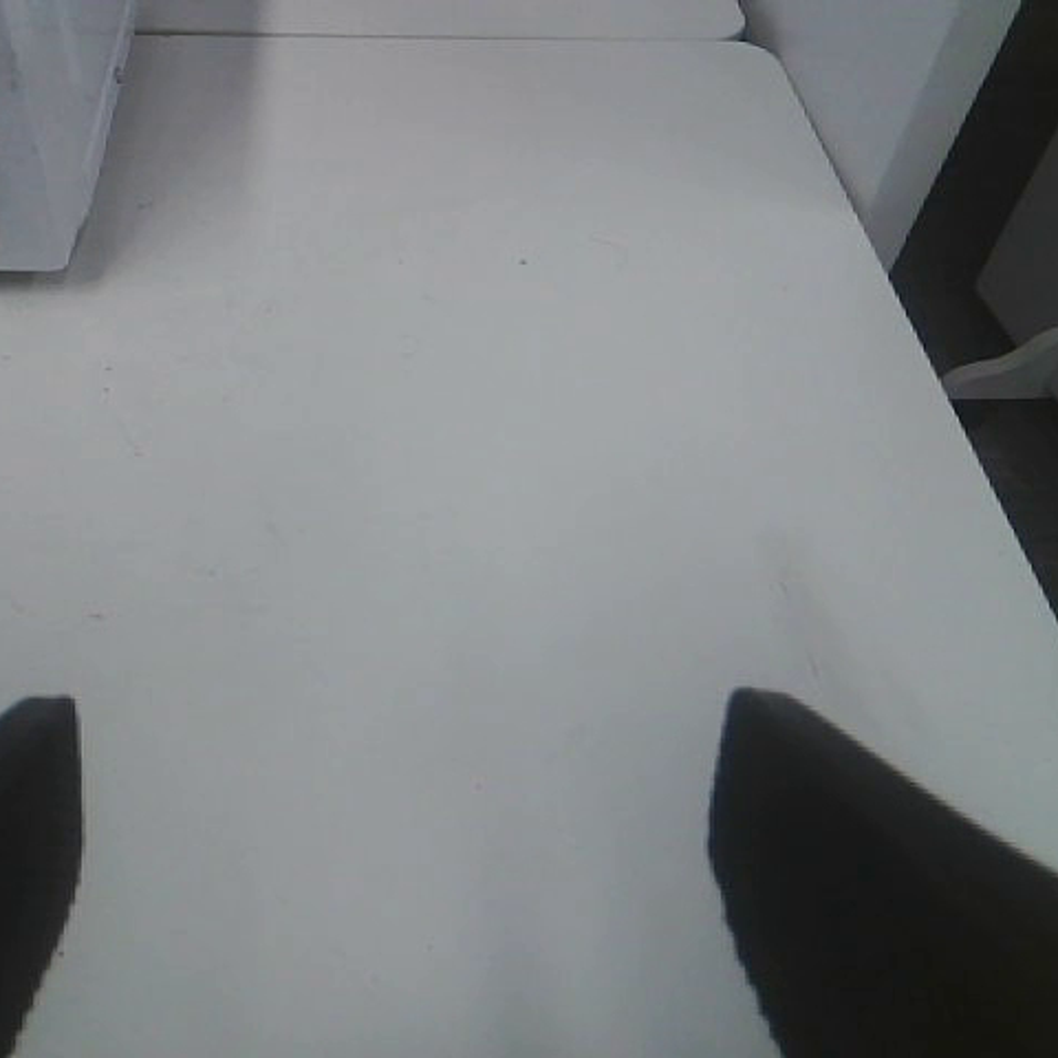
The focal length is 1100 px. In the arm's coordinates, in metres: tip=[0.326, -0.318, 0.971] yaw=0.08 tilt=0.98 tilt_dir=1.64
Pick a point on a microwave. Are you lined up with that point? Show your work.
Microwave: at (25, 133)
Going straight down, the gripper lands: below the picture
Gap right in the picture ≈ -0.141 m
Gap up in the picture ≈ 0.337 m
Picture right, in the arm's axes = (cos(yaw), sin(yaw)) = (cos(0.08), sin(0.08)) = (0.997, 0.080)
Picture up, in the arm's axes = (-sin(yaw), cos(yaw)) = (-0.080, 0.997)
Move = gap right × picture right + gap up × picture up = -0.141 × (0.997, 0.080) + 0.337 × (-0.080, 0.997) = (-0.168, 0.325) m
Target = tip + move = (0.326, -0.318) + (-0.168, 0.325) = (0.158, 0.007) m
Distance to move = √((-0.168)² + 0.325²) = 0.366 m
Lined up (within 0.02 m)? 0.366 ≥ 0.02, so no
